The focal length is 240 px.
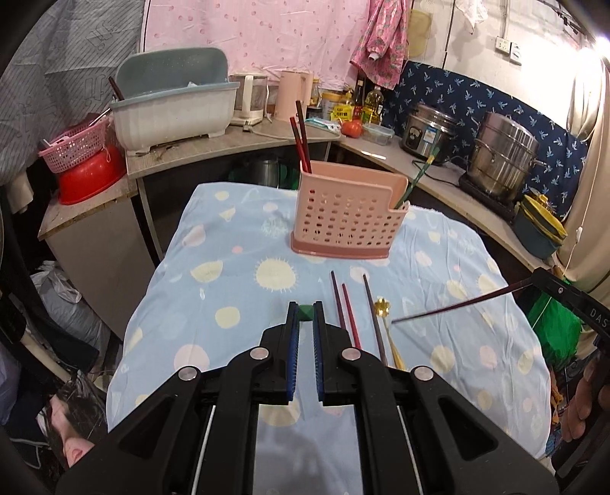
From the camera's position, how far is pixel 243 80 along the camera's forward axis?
2.286ft

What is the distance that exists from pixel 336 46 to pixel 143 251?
4.585 ft

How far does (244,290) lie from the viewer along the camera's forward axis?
328 millimetres

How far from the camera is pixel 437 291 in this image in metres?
0.378

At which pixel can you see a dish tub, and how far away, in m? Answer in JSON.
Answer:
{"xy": [172, 107], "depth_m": 0.488}

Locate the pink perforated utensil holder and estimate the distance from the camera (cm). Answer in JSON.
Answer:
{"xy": [345, 215], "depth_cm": 36.2}

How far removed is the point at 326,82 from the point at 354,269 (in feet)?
4.012

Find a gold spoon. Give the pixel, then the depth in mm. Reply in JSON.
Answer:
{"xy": [383, 310], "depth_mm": 334}

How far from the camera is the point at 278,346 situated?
0.265 ft

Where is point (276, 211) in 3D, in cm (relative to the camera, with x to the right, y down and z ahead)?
(-5.9, -7.3, 46.8)

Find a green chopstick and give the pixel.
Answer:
(305,312)

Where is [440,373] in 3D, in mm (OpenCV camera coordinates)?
(195, 182, 261)

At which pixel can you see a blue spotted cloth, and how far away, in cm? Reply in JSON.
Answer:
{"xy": [236, 274], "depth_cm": 34.5}

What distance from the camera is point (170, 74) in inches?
22.13

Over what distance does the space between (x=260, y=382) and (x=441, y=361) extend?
12.88 inches

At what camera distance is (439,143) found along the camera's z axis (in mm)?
883

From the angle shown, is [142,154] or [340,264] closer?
[340,264]

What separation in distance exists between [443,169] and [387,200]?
34.36 inches

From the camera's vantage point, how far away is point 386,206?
35.1 cm

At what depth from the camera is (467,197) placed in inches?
29.20

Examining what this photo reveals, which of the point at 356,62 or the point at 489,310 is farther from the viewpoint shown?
the point at 356,62

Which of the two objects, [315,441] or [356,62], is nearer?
[315,441]
